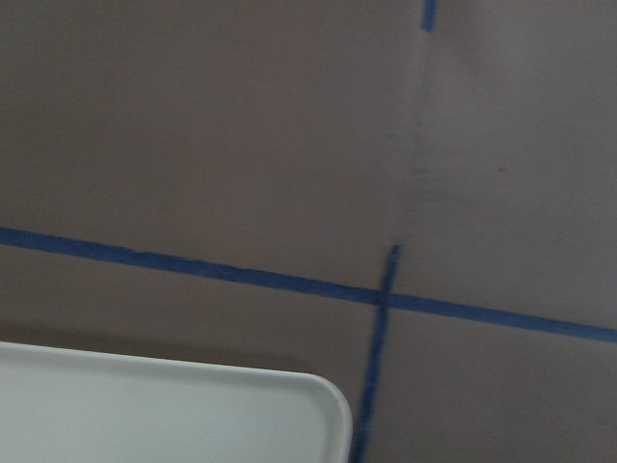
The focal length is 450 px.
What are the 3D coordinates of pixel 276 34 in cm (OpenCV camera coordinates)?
(-2.3, -13.8, 31.0)

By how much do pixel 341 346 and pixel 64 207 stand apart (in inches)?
7.51

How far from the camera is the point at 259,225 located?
11.39 inches

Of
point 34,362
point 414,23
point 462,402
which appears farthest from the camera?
point 414,23

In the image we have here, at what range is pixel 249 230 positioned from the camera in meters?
0.288

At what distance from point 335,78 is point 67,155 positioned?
18.2 centimetres

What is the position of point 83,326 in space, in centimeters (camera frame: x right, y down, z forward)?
(-13.2, 5.4, 26.1)

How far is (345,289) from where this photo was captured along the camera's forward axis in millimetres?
292

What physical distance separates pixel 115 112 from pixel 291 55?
0.403ft

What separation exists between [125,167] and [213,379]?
14.1cm

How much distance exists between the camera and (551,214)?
32.8 centimetres

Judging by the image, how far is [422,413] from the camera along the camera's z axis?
289 mm

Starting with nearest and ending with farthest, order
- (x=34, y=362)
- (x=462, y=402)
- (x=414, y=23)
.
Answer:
1. (x=34, y=362)
2. (x=462, y=402)
3. (x=414, y=23)

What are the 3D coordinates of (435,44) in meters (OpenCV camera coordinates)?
(0.093, -0.140, 0.331)

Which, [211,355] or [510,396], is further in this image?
[510,396]

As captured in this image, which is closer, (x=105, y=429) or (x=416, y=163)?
(x=105, y=429)

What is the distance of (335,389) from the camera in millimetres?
280

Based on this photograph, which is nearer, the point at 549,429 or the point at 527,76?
the point at 549,429

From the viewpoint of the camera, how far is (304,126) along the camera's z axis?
11.98 inches

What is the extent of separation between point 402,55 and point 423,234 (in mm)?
132

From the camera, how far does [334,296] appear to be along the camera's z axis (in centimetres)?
29.0

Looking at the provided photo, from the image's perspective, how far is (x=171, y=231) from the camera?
27.9 centimetres

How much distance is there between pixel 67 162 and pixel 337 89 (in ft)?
0.596
